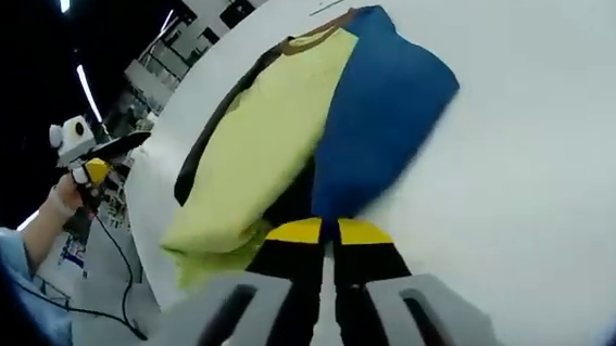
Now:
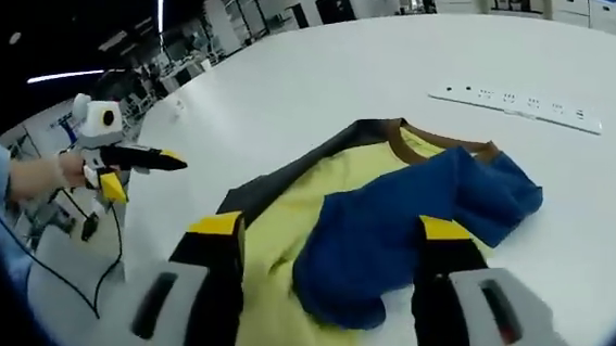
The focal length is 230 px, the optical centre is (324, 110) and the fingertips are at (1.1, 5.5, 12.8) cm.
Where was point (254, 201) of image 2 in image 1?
[203, 138]
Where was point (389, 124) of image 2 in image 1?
[280, 44]
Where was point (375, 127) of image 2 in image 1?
[272, 52]
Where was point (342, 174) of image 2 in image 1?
[257, 89]
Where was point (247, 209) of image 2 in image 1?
[196, 149]
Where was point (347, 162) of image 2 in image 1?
[259, 82]
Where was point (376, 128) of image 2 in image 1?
[273, 52]
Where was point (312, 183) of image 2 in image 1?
[240, 106]
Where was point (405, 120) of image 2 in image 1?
[291, 36]
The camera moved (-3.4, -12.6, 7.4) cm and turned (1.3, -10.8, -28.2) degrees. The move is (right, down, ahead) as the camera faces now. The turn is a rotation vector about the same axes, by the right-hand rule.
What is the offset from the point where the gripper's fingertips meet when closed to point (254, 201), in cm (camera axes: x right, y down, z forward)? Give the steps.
Match in image 1: (203, 138)
Lens distortion: too large to triangulate
Depth by eye: about 23.4 cm
Right of the camera: about -7.8 cm
Down from the camera: about 10.2 cm
From the fingertips = (right, down, depth) - fingertips = (-7.8, 10.2, 23.4) - (1.1, 5.5, 12.8) = (-8.9, 4.7, 10.6) cm
Would closing now pinch that exact spot? no
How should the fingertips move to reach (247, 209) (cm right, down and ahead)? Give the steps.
Match in image 1: (196, 149)
Lens distortion: too large to triangulate
Depth by eye: about 22.2 cm
Right of the camera: about -8.4 cm
Down from the camera: about 10.8 cm
From the fingertips = (right, down, depth) - fingertips = (-8.4, 10.8, 22.2) - (1.1, 5.5, 12.8) = (-9.5, 5.3, 9.4) cm
Would closing now pinch that exact spot? no
